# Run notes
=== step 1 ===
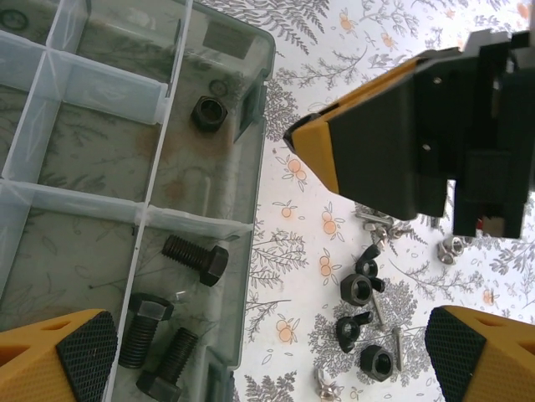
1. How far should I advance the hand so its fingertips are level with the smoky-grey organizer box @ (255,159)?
0.142 m
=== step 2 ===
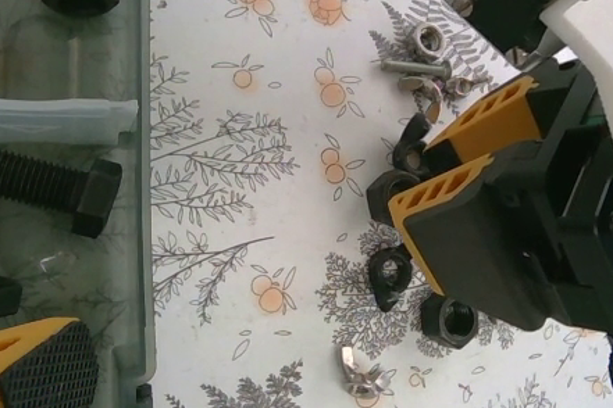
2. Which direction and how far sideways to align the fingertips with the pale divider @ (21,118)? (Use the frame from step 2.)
Left: 0.097 m
